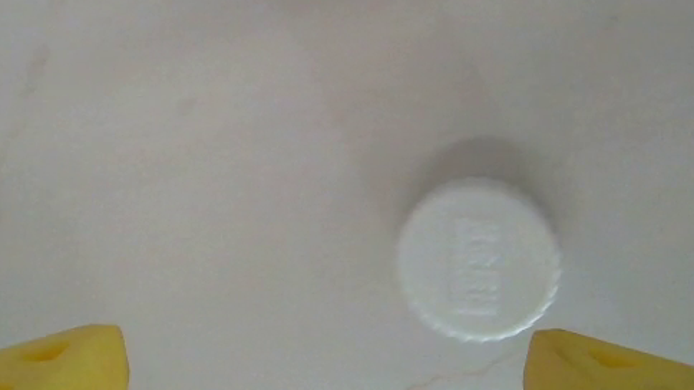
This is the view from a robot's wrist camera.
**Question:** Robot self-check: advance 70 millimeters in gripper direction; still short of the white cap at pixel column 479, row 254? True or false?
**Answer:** False

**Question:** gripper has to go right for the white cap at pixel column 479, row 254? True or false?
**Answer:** True

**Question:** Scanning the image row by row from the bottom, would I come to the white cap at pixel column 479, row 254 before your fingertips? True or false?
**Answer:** False

